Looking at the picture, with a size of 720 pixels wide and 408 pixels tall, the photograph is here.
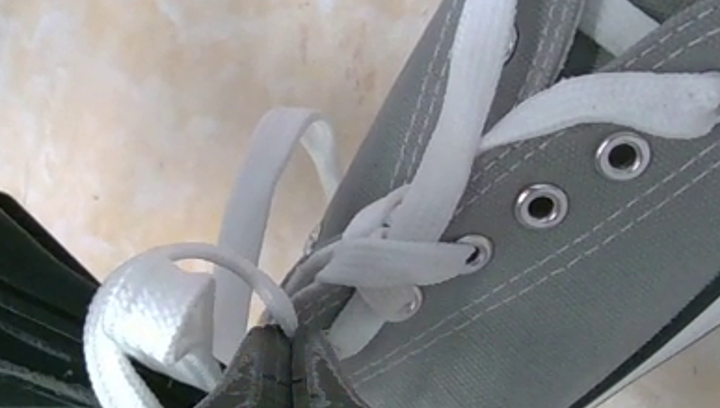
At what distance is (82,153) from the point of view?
1.016 feet

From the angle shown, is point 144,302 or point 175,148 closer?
point 144,302

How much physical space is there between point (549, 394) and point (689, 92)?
2.68 inches

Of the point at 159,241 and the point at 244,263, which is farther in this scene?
the point at 159,241

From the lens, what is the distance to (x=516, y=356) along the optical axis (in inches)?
6.39

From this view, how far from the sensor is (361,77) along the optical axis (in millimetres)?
232

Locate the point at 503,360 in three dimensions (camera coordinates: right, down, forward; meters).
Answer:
(0.029, 0.032, 0.163)

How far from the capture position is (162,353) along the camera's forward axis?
0.427ft

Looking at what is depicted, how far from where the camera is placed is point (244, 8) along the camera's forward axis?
0.258 m

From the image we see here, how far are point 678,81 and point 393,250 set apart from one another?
0.178ft

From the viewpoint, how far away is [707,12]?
0.134 metres

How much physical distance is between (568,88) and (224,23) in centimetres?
15.3

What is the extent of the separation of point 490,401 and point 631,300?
1.41 inches

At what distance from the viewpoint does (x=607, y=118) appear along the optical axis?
133 millimetres

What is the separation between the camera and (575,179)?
0.147m

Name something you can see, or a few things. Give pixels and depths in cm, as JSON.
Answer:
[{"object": "shoe", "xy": [657, 136], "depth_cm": 14.3}]

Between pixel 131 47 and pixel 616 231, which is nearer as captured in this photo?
pixel 616 231

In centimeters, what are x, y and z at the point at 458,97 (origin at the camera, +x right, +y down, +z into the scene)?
(1.7, -1.9, 14.4)
